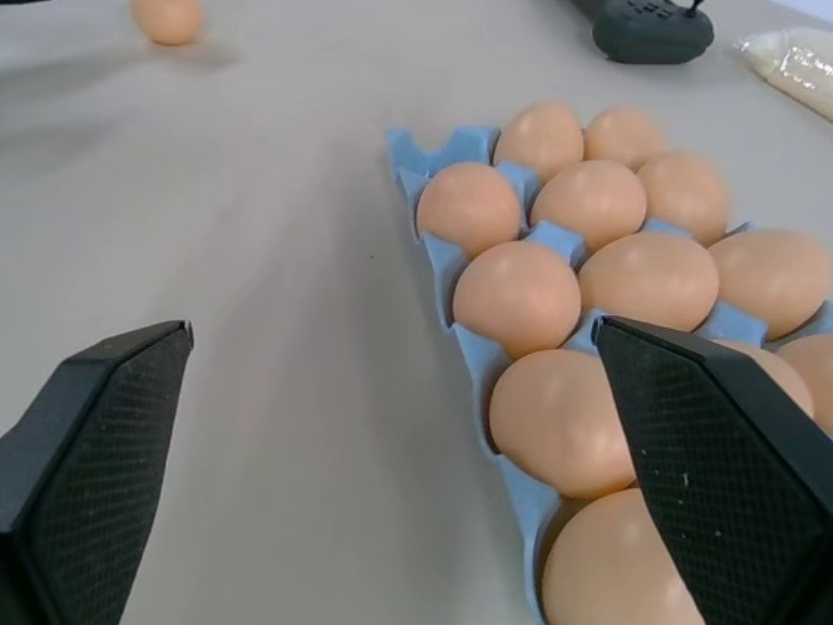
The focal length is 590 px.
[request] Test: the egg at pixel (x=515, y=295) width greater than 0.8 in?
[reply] yep
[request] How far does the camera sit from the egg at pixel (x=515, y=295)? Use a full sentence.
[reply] The range from the camera to the egg at pixel (x=515, y=295) is 18.1 cm.
